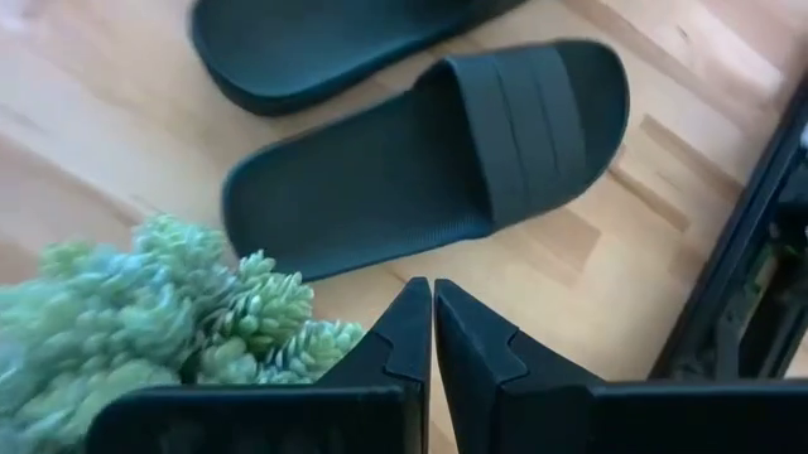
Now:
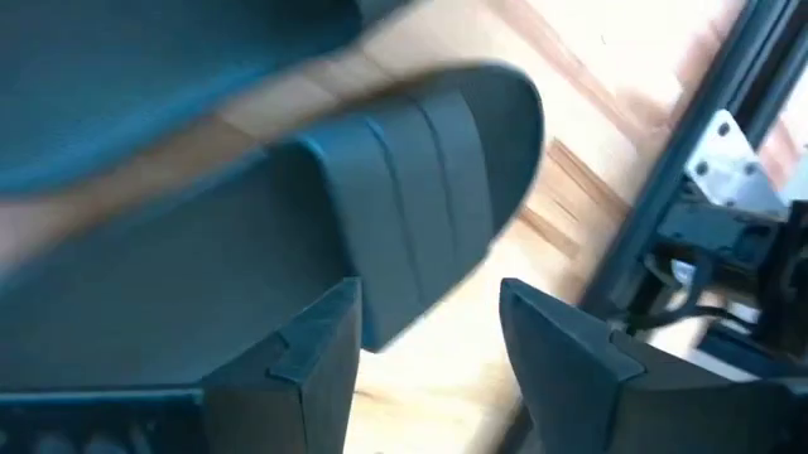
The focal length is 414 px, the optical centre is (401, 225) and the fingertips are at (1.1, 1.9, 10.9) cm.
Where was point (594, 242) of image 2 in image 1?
[705, 218]
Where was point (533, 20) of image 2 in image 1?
[614, 19]
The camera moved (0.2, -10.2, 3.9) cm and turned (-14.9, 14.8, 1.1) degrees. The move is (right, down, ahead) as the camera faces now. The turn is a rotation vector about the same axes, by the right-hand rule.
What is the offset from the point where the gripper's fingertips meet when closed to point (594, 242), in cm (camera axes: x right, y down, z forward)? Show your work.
Same point in image 1: (705, 218)
Lens distortion: small
Without the rotation = (705, 218) rotated by (14.9, -14.8, -1.1) degrees = (570, 111)
Disparity in y = 111 - 242 = -131 px
Pixels from centre = 111 - 225 = -114 px
Depth = (focal length · move down - pixels from centre · move ahead) / disparity = (414 · (-10.2) - (-114) · 3.9) / (-131) = (-4222.8 - (-444.6)) / (-131) = -3778.2 / (-131) = 28.8 cm
Right of the camera = (x - centre x) · depth / focal length = (594 - 401) · 28.8 / 414 = 13.4 cm
Down from the camera = (y - centre y) · depth / focal length = (242 - 225) · 28.8 / 414 = 1.2 cm
Offset = (right, down, depth) - fingertips = (13.4, 1.2, 28.8) - (1.1, 1.9, 10.9) = (12.3, -0.7, 17.9) cm
Between the fingers? no
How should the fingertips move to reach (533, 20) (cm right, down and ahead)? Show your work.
Same point in image 1: (614, 19)
Lens distortion: small
Without the rotation = (614, 19) rotated by (14.9, -14.8, -1.1) degrees = (512, -111)
Disparity in y = -111 - 20 = -131 px
Pixels from centre = -111 - 225 = -336 px
Depth = (focal length · move down - pixels from centre · move ahead) / disparity = (414 · (-10.2) - (-336) · 3.9) / (-131) = (-4222.8 - (-1310.4)) / (-131) = -2912.4 / (-131) = 22.2 cm
Right of the camera = (x - centre x) · depth / focal length = (533 - 401) · 22.2 / 414 = 7.1 cm
Down from the camera = (y - centre y) · depth / focal length = (20 - 225) · 22.2 / 414 = -11.0 cm
Offset = (right, down, depth) - fingertips = (7.1, -11.0, 22.2) - (1.1, 1.9, 10.9) = (6.0, -12.9, 11.3) cm
Between the fingers? no
